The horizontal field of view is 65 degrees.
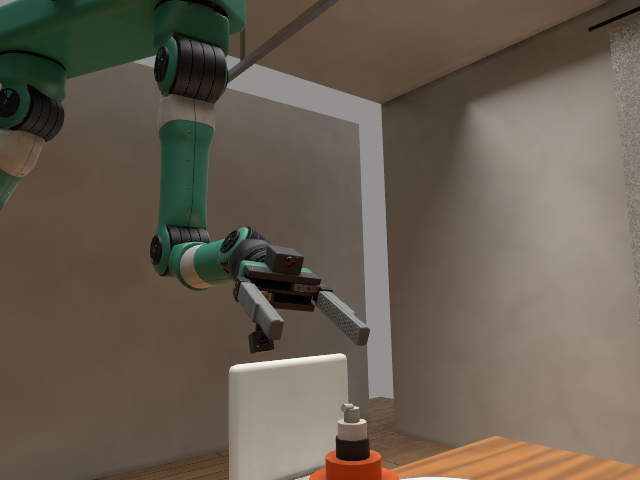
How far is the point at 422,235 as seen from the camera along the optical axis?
391.7 centimetres

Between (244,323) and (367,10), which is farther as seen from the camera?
(244,323)

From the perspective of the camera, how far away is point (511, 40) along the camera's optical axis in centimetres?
334.4

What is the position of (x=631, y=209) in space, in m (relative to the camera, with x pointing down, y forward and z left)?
(-0.159, 2.614, -1.625)

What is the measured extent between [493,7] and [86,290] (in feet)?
10.023

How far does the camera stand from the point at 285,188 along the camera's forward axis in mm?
4300

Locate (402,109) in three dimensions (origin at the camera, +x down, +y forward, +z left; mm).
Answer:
(-1084, 4162, -685)

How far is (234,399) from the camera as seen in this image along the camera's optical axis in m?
1.606

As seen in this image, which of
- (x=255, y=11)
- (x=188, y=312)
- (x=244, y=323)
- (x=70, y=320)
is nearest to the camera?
(x=255, y=11)

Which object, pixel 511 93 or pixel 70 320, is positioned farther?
pixel 511 93

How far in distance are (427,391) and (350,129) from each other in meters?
2.522

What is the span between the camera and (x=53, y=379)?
3047mm

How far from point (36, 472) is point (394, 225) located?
2982 millimetres

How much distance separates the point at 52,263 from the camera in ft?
10.223

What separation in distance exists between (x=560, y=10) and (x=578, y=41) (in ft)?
0.714

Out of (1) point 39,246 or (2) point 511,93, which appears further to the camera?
(2) point 511,93

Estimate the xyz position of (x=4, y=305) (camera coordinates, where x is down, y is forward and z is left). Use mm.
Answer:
(384, 2934, 1848)

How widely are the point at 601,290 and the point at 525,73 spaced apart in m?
1.482

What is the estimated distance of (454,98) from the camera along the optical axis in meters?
3.753

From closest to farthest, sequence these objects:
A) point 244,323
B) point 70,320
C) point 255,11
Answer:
point 255,11 < point 70,320 < point 244,323

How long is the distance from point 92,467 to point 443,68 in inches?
142.37

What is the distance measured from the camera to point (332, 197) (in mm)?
4623

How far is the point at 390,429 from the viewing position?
4153 millimetres
